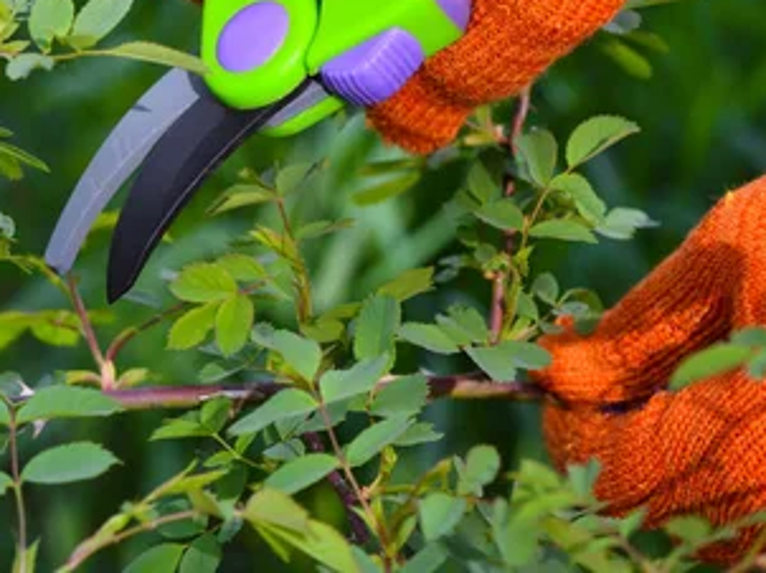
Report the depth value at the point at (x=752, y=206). 74.0 cm
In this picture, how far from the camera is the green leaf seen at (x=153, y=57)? 67.1 cm
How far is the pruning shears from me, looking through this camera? 76.1 cm
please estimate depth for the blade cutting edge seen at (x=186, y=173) 77.0 cm
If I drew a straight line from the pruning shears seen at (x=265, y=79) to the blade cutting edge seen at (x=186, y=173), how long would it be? 3.1 cm
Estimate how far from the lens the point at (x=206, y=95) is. 77.8 cm
